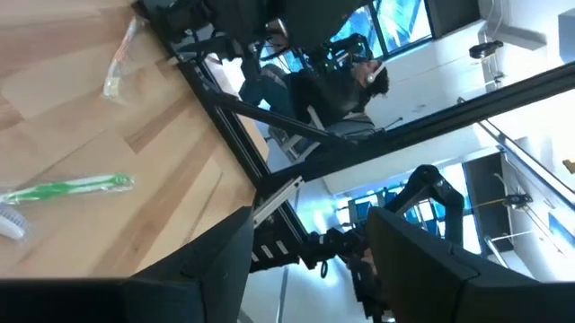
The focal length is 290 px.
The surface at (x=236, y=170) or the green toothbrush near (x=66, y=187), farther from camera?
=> The surface at (x=236, y=170)
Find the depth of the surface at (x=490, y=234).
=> 485.3 cm
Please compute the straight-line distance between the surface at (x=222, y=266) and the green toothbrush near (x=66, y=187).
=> 28.6 cm
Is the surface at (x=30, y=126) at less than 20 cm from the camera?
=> No
